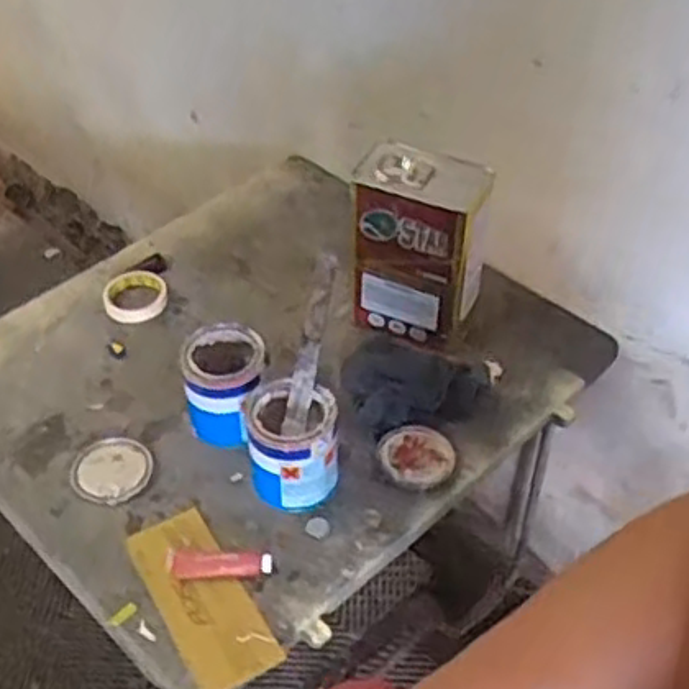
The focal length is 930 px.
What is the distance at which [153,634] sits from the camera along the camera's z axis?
988 millimetres

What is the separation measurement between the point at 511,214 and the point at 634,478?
498mm

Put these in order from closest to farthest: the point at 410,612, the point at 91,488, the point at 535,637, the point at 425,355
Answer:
1. the point at 535,637
2. the point at 91,488
3. the point at 425,355
4. the point at 410,612

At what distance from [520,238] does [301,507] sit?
1.666ft

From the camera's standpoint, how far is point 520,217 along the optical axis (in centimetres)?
127.8

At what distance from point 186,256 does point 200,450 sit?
39.0 centimetres

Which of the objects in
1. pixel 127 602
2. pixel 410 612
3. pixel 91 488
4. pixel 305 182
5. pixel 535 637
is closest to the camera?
pixel 535 637

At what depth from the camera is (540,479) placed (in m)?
1.655

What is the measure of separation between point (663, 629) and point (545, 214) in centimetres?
91.9

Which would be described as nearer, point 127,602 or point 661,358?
point 127,602

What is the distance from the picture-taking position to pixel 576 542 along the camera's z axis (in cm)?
164.1

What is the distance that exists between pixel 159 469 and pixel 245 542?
0.510 feet

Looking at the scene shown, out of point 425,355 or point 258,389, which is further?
point 425,355

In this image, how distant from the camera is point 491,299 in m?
1.365

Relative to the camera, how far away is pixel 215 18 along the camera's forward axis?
155.6 centimetres

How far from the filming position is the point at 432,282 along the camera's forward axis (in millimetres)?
1222

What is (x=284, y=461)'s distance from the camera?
1054 mm

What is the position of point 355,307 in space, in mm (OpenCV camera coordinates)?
(15, -53, 1323)

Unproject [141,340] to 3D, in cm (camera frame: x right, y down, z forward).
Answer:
(-28.9, -0.6, 131.0)

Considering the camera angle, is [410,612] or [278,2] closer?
[278,2]

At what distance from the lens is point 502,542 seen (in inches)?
73.10

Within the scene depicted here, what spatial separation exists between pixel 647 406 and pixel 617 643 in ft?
3.297

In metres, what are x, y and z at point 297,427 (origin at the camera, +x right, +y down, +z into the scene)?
(-0.056, 0.099, 1.113)
